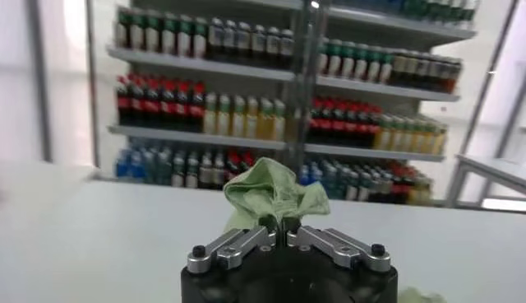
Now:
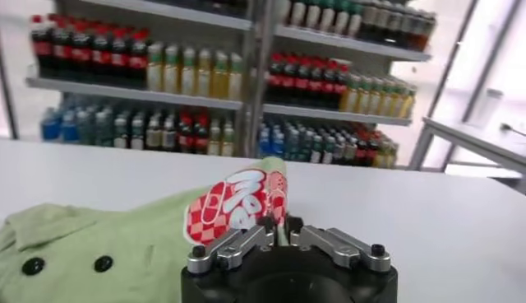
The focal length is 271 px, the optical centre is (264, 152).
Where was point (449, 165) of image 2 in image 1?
[486, 200]
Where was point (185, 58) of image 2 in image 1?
[236, 106]
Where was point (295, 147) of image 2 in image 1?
[332, 183]
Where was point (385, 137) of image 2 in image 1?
[419, 173]
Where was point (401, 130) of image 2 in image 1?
[435, 166]
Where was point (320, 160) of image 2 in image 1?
[356, 196]
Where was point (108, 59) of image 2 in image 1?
[173, 109]
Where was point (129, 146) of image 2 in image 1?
[184, 182]
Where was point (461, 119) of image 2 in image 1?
[494, 156]
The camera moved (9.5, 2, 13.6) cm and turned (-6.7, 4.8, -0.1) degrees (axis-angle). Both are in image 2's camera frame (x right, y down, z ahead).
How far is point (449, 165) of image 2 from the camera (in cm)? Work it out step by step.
Same point in image 1: (486, 200)
Lens distortion: small
Without the rotation = (486, 200) rotated by (6.7, -4.8, 0.1) degrees = (448, 166)
Parallax in x = 448 - 449 = -1 px, too small to triangulate
Estimated depth ≈ 259.6 cm
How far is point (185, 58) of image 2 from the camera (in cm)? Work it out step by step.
Same point in image 1: (236, 106)
Lens distortion: small
Without the rotation = (236, 106) rotated by (6.7, -4.8, 0.1) degrees = (212, 72)
Parallax in x = 212 - 185 = 27 px
Pixels from centre = 212 - 264 = -52 px
Depth = (focal length · move right - pixels from centre · move ahead) / parallax = (271 · 9.5 - (-52) · 13.6) / 27 = (2574.5 - (-707.2)) / 27 = 3281.7 / 27 = 121.5 cm
